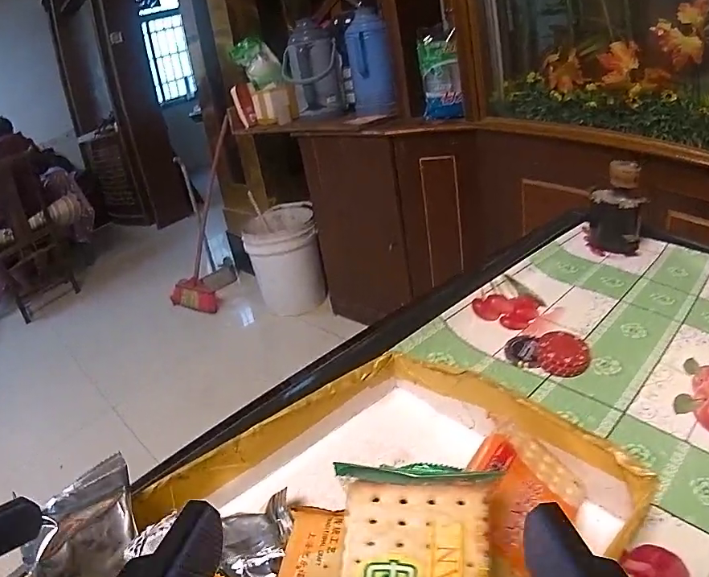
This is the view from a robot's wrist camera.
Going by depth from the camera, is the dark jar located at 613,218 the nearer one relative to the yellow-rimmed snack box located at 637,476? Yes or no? No
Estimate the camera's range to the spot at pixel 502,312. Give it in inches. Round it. 16 in
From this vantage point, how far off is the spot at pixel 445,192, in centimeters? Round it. 142 cm
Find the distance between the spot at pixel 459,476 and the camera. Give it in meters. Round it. 0.15 m
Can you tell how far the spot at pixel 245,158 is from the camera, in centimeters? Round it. 206 cm
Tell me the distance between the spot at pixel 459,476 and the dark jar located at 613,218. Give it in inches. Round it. 16 in
